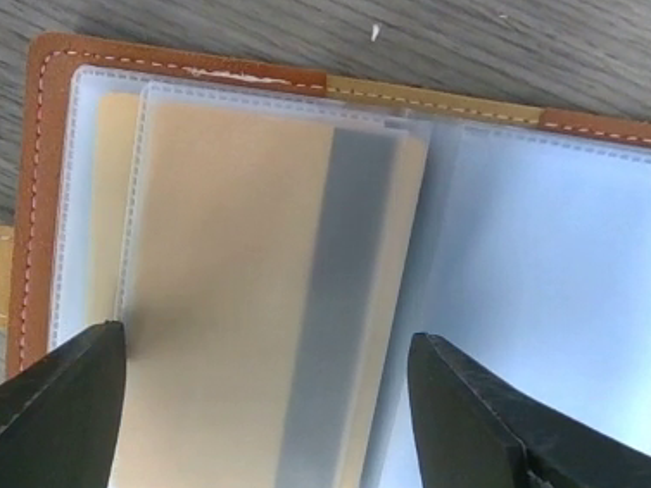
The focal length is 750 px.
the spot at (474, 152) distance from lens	148 millimetres
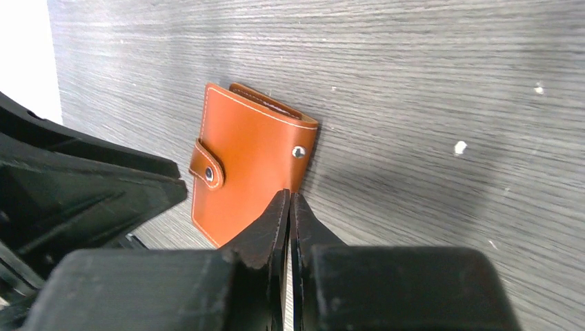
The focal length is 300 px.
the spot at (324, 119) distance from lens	149 millimetres
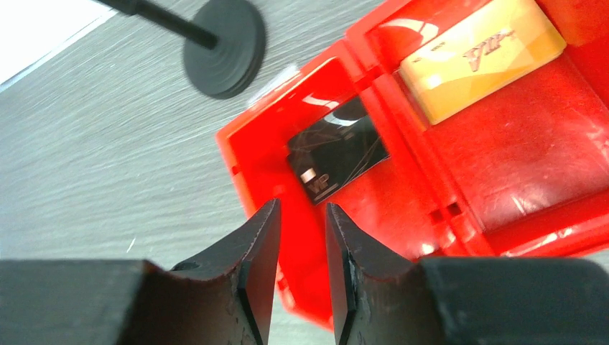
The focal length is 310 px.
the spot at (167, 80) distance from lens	390 millimetres
